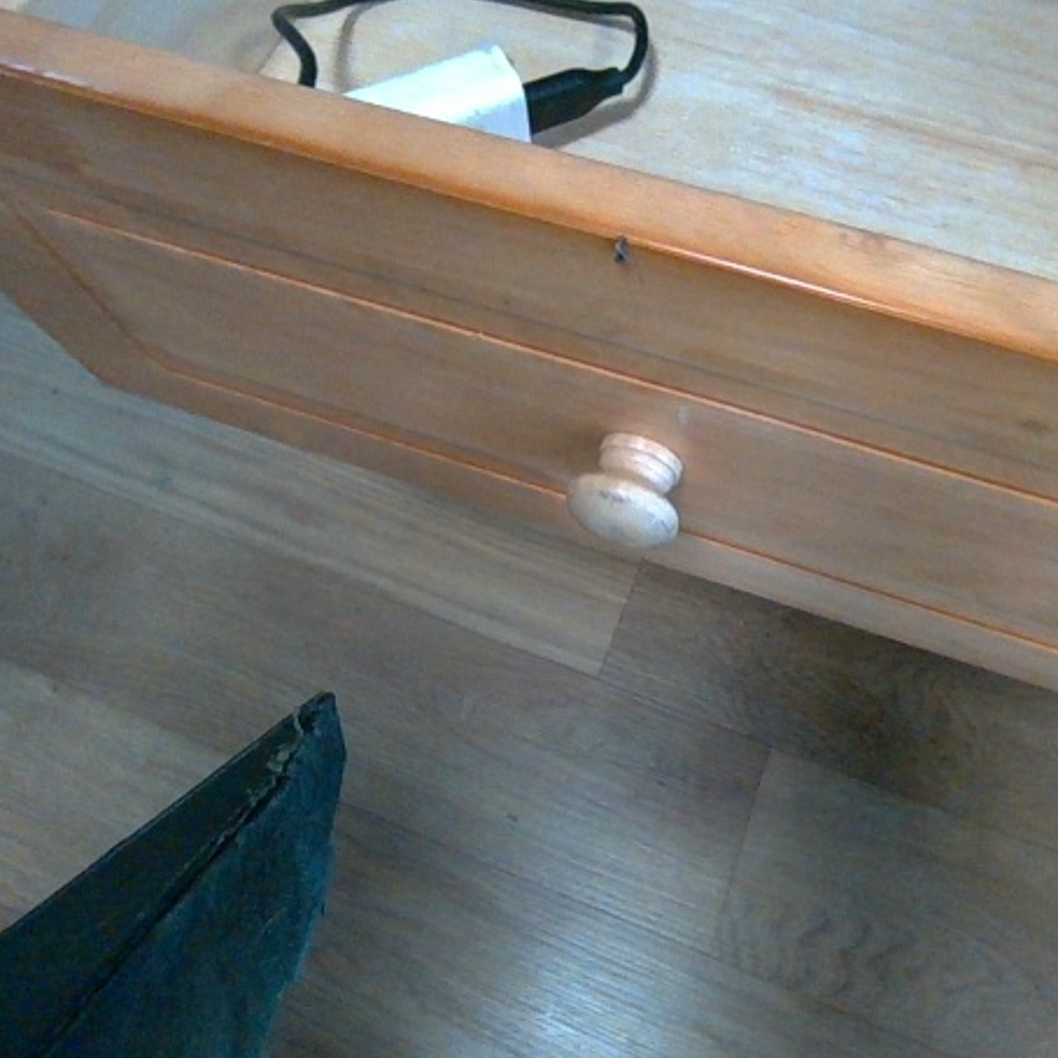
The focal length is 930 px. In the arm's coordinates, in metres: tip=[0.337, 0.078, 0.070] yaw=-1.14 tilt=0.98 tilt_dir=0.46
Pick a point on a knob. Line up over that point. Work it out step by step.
Knob: at (628, 492)
Going straight down, the gripper lands at: (674, 913)
Gap right in the image ≈ -0.012 m
Gap up in the image ≈ 0.063 m
Image right, in the arm's axes = (cos(yaw), sin(yaw)) = (cos(-1.14), sin(-1.14)) = (0.418, -0.909)
Image up, in the arm's axes = (-sin(yaw), cos(yaw)) = (0.909, 0.418)
Move = gap right × image right + gap up × image up = -0.012 × (0.418, -0.909) + 0.063 × (0.909, 0.418) = (0.052, 0.037) m
Goal = tip + move = (0.337, 0.078) + (0.052, 0.037) = (0.389, 0.115) m
Length of the move = √(0.052² + 0.037²) = 0.064 m
Lined up already (within 0.02 m)? 0.064 ≥ 0.02, so no
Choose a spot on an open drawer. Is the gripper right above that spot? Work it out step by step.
Open drawer: at (865, 439)
Going straight down, the gripper lands at: (674, 913)
Gap right in the image ≈ 0.033 m
Gap up in the image ≈ 0.062 m
Image right, in the arm's axes = (cos(yaw), sin(yaw)) = (cos(-1.14), sin(-1.14)) = (0.418, -0.909)
Image up, in the arm's axes = (-sin(yaw), cos(yaw)) = (0.909, 0.418)
Move = gap right × image right + gap up × image up = 0.033 × (0.418, -0.909) + 0.062 × (0.909, 0.418) = (0.070, -0.004) m
Goal = tip + move = (0.337, 0.078) + (0.070, -0.004) = (0.407, 0.074) m
Length of the move = √(0.070² + (-0.004)²) = 0.070 m
Lined up (within 0.02 m)? 0.070 ≥ 0.02, so no
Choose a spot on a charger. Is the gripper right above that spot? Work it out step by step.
Charger: at (450, 92)
Going straight down, the gripper lands at: (674, 913)
Gap right in the image ≈ -0.062 m
Gap up in the image ≈ 0.187 m
Image right, in the arm's axes = (cos(yaw), sin(yaw)) = (cos(-1.14), sin(-1.14)) = (0.418, -0.909)
Image up, in the arm's axes = (-sin(yaw), cos(yaw)) = (0.909, 0.418)
Move = gap right × image right + gap up × image up = -0.062 × (0.418, -0.909) + 0.187 × (0.909, 0.418) = (0.144, 0.135) m
Goal = tip + move = (0.337, 0.078) + (0.144, 0.135) = (0.481, 0.213) m
Length of the move = √(0.144² + 0.135²) = 0.197 m
Lined up (within 0.02 m)? 0.197 ≥ 0.02, so no
